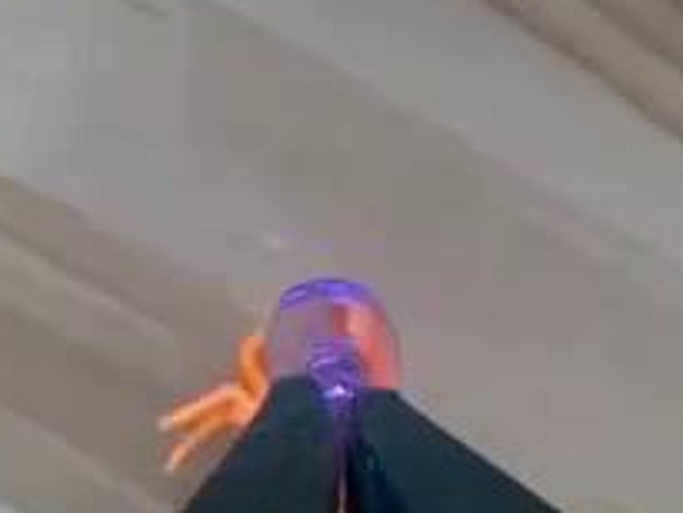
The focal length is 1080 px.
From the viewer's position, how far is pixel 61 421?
158 mm

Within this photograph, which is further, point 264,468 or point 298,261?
point 298,261

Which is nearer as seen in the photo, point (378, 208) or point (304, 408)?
point (304, 408)

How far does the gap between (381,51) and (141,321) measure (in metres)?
0.051

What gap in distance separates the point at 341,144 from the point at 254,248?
19 mm

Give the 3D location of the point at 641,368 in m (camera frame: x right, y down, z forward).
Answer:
(0.038, 0.014, 0.143)

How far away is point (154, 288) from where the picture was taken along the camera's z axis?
0.480 ft

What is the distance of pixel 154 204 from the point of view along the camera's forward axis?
0.141 meters

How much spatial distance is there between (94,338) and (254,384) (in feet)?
0.077

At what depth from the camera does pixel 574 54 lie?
127 mm

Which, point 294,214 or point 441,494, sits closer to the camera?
point 441,494

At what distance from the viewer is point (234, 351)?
14.9 cm

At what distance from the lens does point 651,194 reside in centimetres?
13.3

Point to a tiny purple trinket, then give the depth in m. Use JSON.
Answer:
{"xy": [318, 334], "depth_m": 0.143}

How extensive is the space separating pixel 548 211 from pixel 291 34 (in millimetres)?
38

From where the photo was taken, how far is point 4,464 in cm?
16.3

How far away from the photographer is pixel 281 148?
13.6 centimetres

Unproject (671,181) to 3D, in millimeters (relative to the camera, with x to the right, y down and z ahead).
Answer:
(39, -9, 132)
